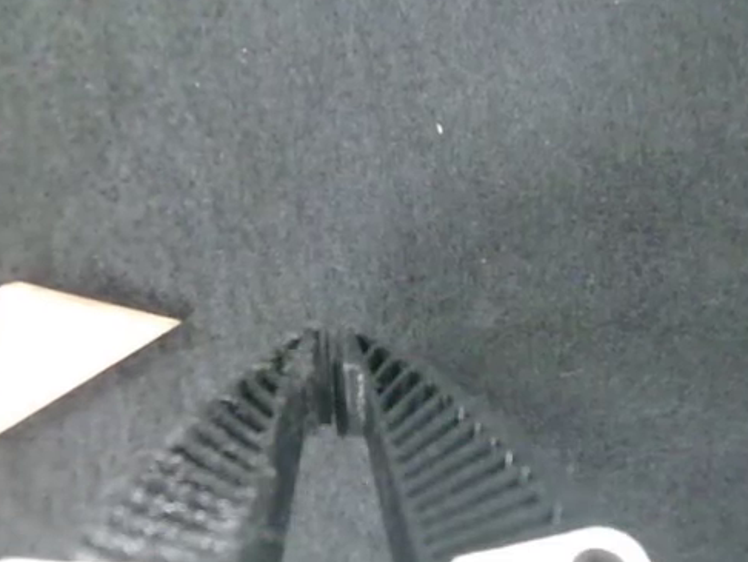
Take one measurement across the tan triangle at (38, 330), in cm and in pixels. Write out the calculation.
Real size ≈ 2.4 cm
Endpoints: (10, 283), (74, 388)
Size in pixels = √((74 − 10)² + (388 − 283)²) = 123 px
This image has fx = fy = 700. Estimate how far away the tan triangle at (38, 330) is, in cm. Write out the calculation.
Distance from the camera = focal length × real size ÷ size in pixels = 700 × 2.4 ÷ 123 = 13.7 cm
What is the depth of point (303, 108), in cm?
14.4
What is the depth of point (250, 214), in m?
0.145
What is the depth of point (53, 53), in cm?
14.5
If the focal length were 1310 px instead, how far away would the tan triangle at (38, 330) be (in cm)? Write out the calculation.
Distance from the camera = focal length × real size ÷ size in pixels = 1310 × 2.4 ÷ 123 = 25.6 cm
